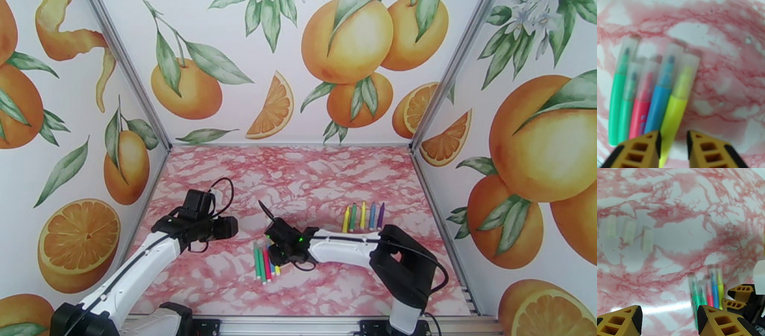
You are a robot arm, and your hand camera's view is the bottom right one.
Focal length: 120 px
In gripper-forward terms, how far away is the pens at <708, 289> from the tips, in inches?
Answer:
The along-axis distance from the fingertips to the pens at <708, 289> works out to 4.1 inches.
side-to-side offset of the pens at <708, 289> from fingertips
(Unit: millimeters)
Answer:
The side-to-side move that centers the gripper on the pens at <708, 289> is 76 millimeters right.
